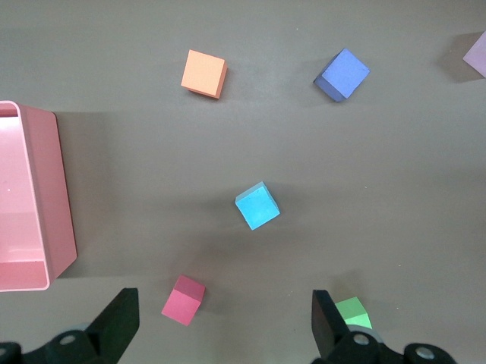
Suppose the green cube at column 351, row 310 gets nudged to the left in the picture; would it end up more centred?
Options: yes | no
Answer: yes
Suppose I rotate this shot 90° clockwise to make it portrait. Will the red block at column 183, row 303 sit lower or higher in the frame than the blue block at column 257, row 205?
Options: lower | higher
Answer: higher
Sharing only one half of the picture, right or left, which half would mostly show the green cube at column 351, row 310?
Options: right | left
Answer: right
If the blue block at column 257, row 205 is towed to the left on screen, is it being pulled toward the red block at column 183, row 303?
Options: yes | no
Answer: yes
